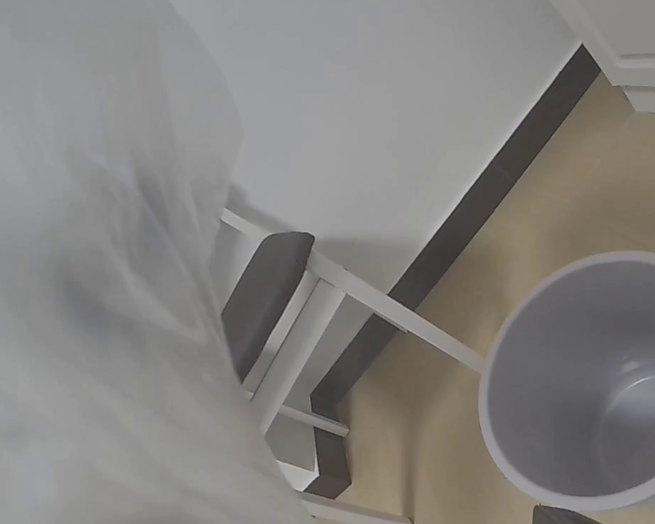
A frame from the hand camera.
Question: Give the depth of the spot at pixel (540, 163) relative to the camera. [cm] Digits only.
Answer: 82.3

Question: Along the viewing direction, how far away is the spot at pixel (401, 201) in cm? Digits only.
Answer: 85.9

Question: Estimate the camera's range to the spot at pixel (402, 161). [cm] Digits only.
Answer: 82.8

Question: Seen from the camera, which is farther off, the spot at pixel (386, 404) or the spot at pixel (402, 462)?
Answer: spot at pixel (386, 404)

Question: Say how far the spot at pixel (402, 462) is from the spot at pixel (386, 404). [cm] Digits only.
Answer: 17.1

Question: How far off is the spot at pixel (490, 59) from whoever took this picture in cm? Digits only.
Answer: 76.1

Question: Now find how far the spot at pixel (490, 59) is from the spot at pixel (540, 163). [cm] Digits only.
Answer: 27.7

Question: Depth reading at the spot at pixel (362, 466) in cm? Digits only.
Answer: 77.4

